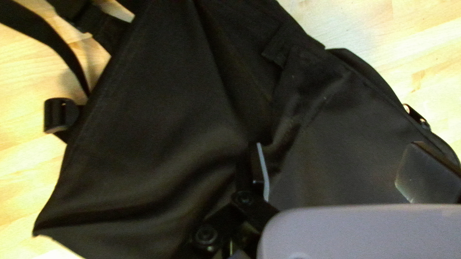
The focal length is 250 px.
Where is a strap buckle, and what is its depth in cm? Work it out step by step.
Position in the image: (62, 115)
Opposite edges: (61, 97), (61, 131)
Apparent size = 131 - 97 = 34 px
True size ≈ 3.5 cm
Depth = focal length * true size / apparent size = 250 * 3.5 / 34 = 25.7 cm
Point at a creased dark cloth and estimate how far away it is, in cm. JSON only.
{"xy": [162, 120], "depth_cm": 29.1}
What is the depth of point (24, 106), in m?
0.282
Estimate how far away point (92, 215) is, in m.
0.284
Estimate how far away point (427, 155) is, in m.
0.130
